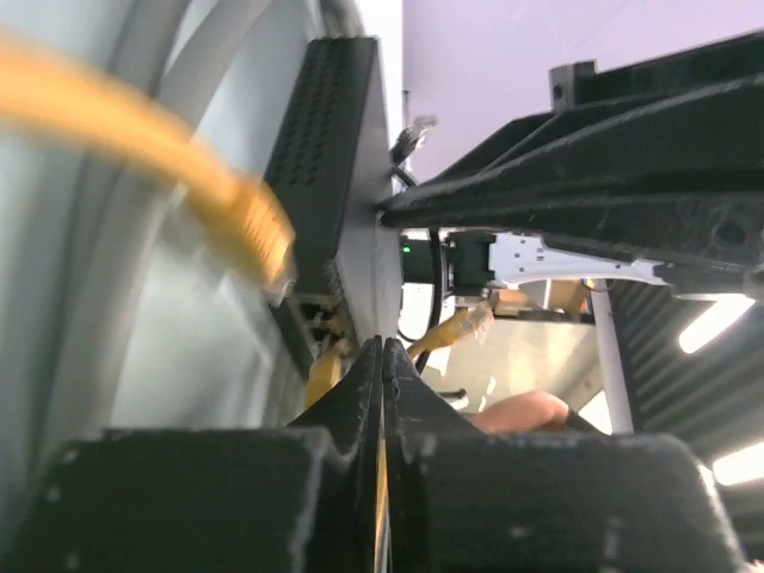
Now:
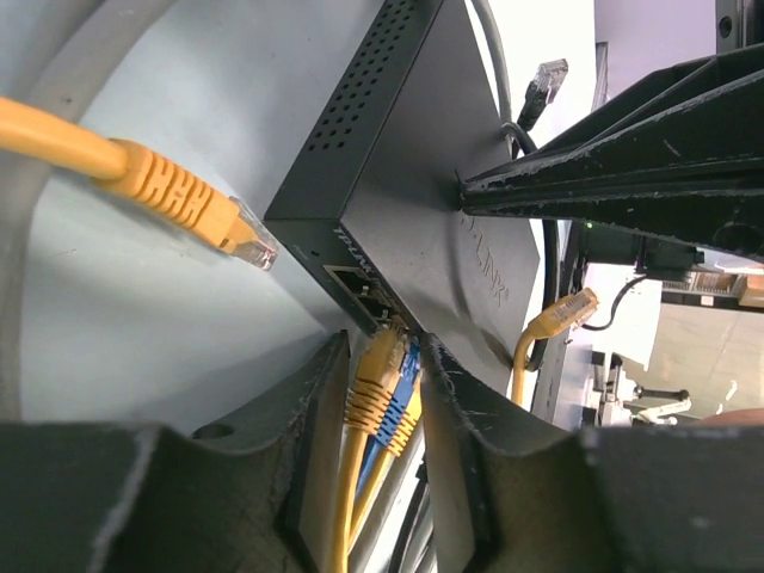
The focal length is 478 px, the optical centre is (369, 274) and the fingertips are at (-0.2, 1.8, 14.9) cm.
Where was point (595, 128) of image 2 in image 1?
[483, 158]
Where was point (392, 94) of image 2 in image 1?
[349, 139]
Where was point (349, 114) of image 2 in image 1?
[309, 152]
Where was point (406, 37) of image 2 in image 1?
[347, 89]
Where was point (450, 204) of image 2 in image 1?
[372, 227]
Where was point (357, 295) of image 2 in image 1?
[308, 324]
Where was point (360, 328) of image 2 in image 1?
[291, 357]
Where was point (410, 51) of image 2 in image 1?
[354, 102]
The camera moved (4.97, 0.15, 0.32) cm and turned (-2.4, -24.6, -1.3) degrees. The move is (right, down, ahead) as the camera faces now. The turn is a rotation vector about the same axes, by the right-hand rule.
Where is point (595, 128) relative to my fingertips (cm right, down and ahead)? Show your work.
In image 1: (483, 158)
Lens distortion: small
Without the rotation = (483, 158) rotated by (2.4, 24.6, 1.3) degrees = (750, 112)
Parallax in x = 750 − 595 = 155 px
Pixels from centre = 750 − 369 = 381 px
Depth = (focal length × move right − pixels from centre × move ahead) ÷ parallax = (478 × 4.97 − 381 × 0.32) ÷ 155 = (2375.66 − 121.92) ÷ 155 = 2253.74 ÷ 155 = 14.5 cm
Right of the camera = (x − centre x) × depth ÷ focal length = (595 − 369) × 14.5 ÷ 478 = 6.9 cm
Down from the camera = (y − centre y) × depth ÷ focal length = (128 − 274) × 14.5 ÷ 478 = -4.4 cm
Offset = (right, down, depth) − fingertips = (6.9, -4.4, 14.5) − (-0.2, 1.8, 14.9) = (7.1, -6.2, -0.4) cm
Between the fingers? no
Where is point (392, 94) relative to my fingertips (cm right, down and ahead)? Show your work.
In image 1: (349, 139)
Lens distortion: small
Without the rotation = (349, 139) rotated by (2.4, 24.6, 1.3) degrees = (569, 107)
Parallax in x = 569 − 392 = 177 px
Pixels from centre = 569 − 369 = 200 px
Depth = (focal length × move right − pixels from centre × move ahead) ÷ parallax = (478 × 4.97 − 200 × 0.32) ÷ 177 = (2375.66 − 64) ÷ 177 = 2311.66 ÷ 177 = 13.1 cm
Right of the camera = (x − centre x) × depth ÷ focal length = (392 − 369) × 13.1 ÷ 478 = 0.6 cm
Down from the camera = (y − centre y) × depth ÷ focal length = (94 − 274) × 13.1 ÷ 478 = -4.9 cm
Offset = (right, down, depth) − fingertips = (0.6, -4.9, 13.1) − (-0.2, 1.8, 14.9) = (0.8, -6.7, -1.8) cm
Between the fingers? no
